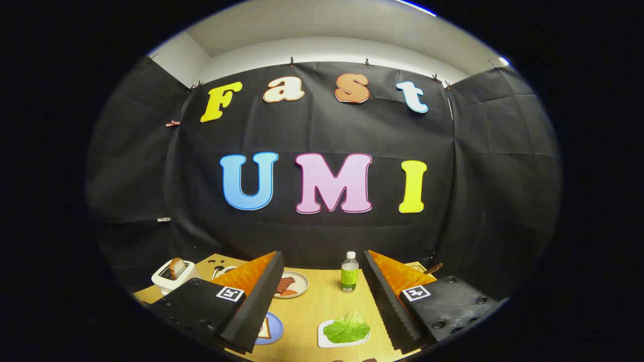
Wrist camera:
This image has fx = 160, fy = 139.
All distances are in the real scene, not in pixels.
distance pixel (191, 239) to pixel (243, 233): 460 millimeters.
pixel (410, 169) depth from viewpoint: 767 millimeters.
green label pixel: (349, 274)
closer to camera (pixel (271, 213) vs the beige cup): Not in frame.
